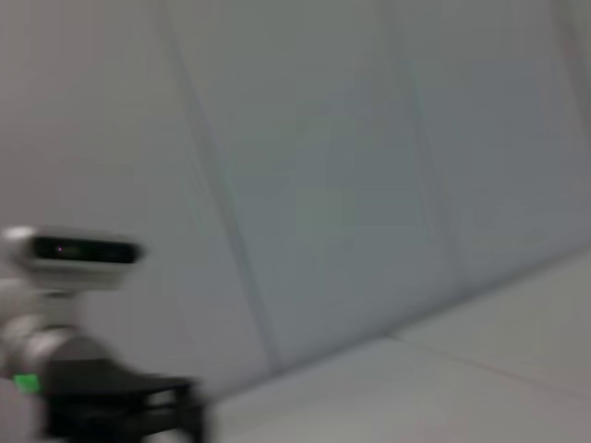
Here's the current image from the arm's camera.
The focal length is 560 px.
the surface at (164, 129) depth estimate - 83.4 centimeters
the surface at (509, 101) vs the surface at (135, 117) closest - The surface at (135, 117)
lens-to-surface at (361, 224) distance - 95.3 centimeters
